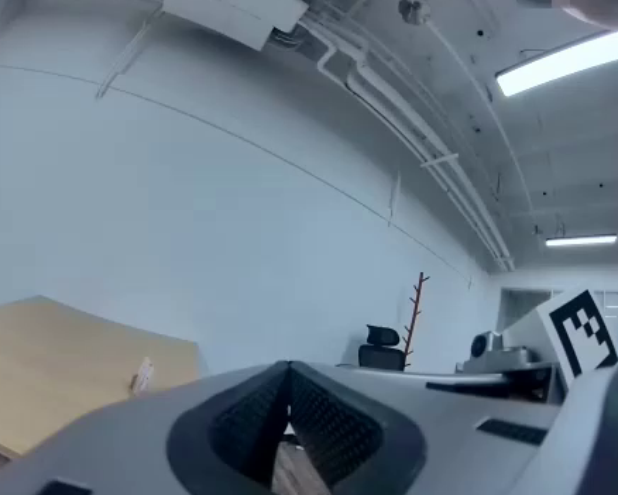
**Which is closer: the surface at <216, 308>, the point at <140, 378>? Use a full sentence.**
Weighing the surface at <216, 308> against the point at <140, 378> for camera distance, the nearer is the point at <140, 378>.

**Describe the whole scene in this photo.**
The view is tilted and looks across an indoor room with a large white wall and a high ceiling with pipes and bright strip lights. A light wooden surface is at the lower left, and dark gripper fingers on a grey body fill the bottom of the view. Further back are a black chair, a reddish-brown stand with pegs, and a black-and-white square marker on the right.

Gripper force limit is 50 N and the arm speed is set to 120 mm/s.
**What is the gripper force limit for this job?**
The gripper force limit is 50 N.

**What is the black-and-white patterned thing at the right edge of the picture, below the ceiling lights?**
A square printed marker

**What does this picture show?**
It shows a wide, tilted view from a gripper's camera of a white-walled room with a wooden surface, a black chair and ceiling lights.

